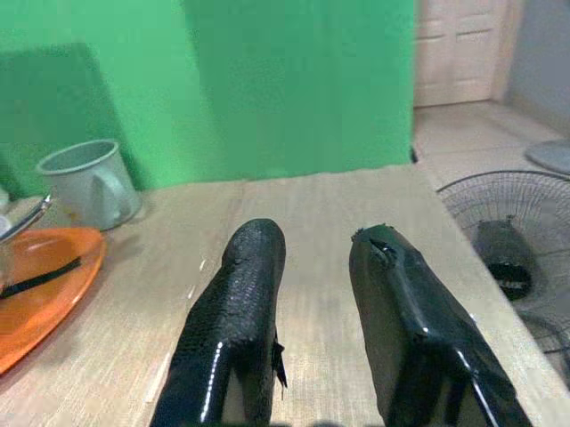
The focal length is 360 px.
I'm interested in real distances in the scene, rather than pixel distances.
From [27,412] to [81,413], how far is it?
1.46 inches

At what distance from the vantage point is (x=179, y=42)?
1.276ft

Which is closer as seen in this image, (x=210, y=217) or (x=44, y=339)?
(x=44, y=339)

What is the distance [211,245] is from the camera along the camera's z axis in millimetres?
357

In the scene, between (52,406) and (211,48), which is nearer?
(52,406)

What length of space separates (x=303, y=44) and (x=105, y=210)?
0.280 meters

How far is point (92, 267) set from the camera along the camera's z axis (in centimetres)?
32.8

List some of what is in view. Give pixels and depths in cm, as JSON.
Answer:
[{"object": "pale green mug", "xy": [90, 182], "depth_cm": 38.3}, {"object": "orange tray", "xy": [45, 286], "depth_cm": 31.7}]

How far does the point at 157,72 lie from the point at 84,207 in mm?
171

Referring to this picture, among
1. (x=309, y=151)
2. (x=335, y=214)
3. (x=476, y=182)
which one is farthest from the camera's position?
(x=476, y=182)

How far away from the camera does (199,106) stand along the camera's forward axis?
42.6 cm

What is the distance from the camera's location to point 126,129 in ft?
1.471

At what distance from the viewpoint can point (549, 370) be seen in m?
0.212

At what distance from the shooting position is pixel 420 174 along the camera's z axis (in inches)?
16.78

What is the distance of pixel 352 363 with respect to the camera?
0.749 feet

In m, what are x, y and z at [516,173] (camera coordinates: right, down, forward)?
(0.486, -0.086, 0.771)

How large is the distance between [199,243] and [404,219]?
0.204m

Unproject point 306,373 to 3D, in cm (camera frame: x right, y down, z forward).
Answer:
(1.1, 9.9, 22.4)
